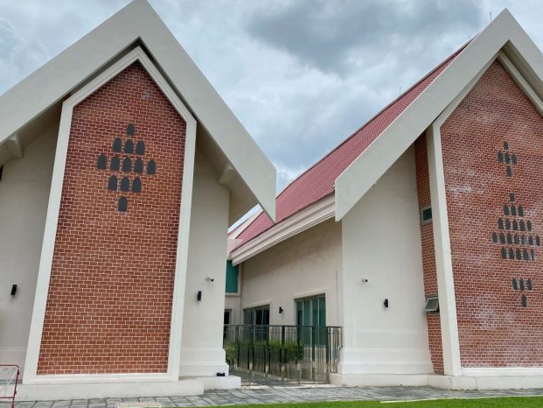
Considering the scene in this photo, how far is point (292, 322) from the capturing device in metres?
15.1

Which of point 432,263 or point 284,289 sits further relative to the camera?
point 284,289

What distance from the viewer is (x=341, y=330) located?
11.8 m

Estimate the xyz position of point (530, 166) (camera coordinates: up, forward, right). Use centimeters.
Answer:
(97, 1345, 673)

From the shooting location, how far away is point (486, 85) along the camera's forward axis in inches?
534

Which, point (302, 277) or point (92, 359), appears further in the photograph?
point (302, 277)

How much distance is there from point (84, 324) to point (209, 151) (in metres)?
4.32

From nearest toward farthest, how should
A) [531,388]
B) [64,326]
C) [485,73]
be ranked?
[64,326]
[531,388]
[485,73]

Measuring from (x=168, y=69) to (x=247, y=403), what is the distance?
6313 millimetres

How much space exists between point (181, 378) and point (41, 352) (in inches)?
104

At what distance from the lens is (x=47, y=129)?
1085 centimetres

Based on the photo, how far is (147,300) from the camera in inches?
378

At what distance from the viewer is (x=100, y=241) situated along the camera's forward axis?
956cm

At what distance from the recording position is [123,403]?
8.30m

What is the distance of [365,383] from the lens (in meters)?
11.4

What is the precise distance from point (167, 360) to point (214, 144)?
433 centimetres

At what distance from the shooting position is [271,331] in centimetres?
1322

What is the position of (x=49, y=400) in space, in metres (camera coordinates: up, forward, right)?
(-3.11, 8.51, -3.52)

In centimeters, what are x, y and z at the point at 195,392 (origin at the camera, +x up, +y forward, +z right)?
(-334, 944, -135)

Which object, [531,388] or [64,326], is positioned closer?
[64,326]

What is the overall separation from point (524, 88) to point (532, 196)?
297 centimetres

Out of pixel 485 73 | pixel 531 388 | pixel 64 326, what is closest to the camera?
pixel 64 326

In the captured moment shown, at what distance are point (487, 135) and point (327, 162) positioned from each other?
6327mm
